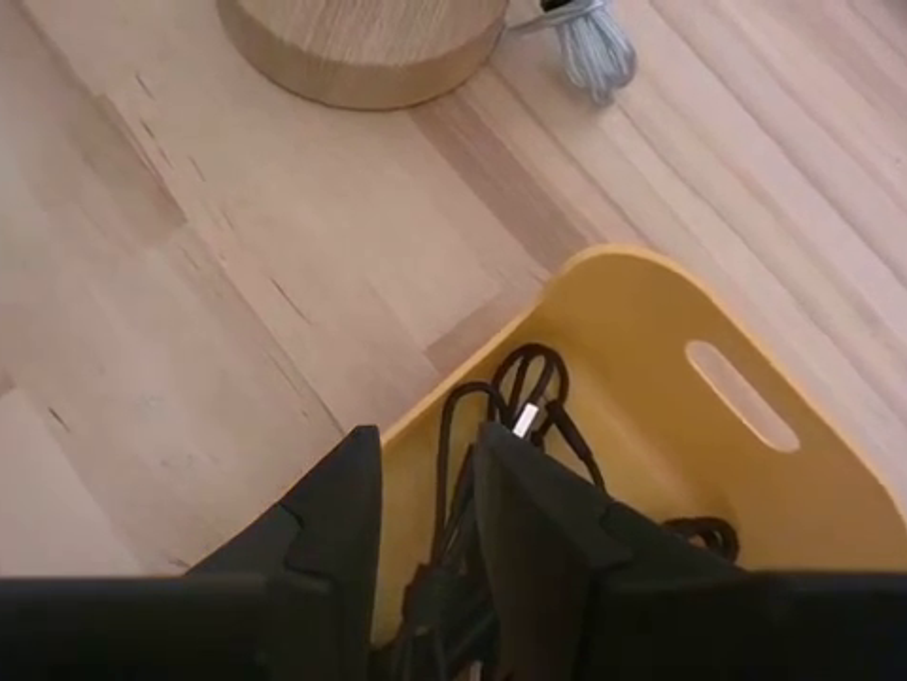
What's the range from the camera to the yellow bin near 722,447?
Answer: Estimated at 224 mm.
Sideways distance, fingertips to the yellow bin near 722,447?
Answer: 117 mm to the right, approximately.
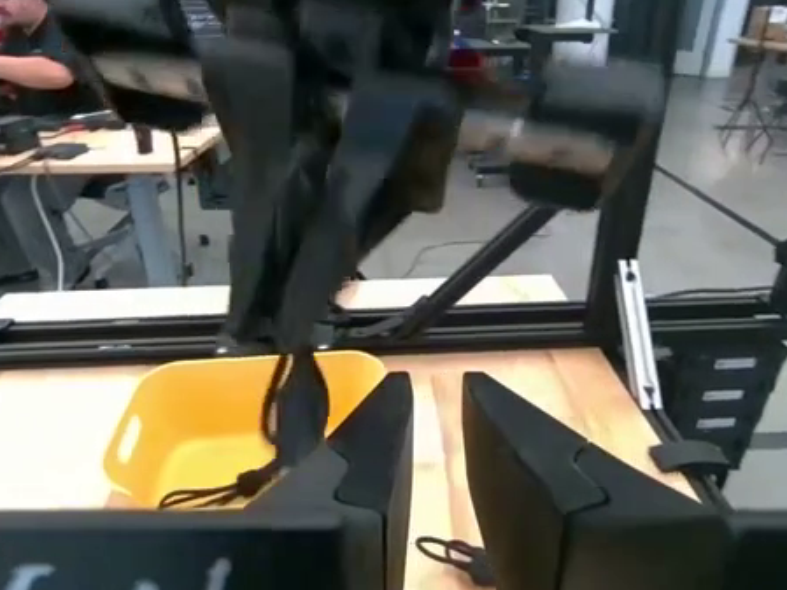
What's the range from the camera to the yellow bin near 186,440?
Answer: Estimated at 504 mm.
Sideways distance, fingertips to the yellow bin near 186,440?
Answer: 191 mm to the left, approximately.
